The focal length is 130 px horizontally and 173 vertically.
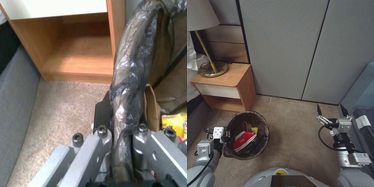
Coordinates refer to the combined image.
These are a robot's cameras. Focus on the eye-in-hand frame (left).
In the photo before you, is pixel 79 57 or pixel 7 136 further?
pixel 79 57

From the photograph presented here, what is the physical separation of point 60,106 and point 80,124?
13.4 centimetres

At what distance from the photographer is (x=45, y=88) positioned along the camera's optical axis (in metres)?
0.70

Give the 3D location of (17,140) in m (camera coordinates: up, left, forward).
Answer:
(-0.152, 0.320, 0.571)

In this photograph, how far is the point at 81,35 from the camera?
2.359 feet

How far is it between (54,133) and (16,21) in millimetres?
369

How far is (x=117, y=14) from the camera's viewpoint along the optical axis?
415 millimetres

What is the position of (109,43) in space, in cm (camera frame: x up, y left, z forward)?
(18.8, -8.0, 64.2)

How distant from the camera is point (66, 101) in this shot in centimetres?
64.1

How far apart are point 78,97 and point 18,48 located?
0.30 meters

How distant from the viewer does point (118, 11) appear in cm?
42.5

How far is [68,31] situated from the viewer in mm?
762

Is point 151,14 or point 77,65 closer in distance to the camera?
point 151,14

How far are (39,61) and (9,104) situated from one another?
0.21 metres

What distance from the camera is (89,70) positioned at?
0.59m

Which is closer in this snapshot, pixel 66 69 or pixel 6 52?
pixel 6 52

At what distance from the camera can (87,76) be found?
2.020ft
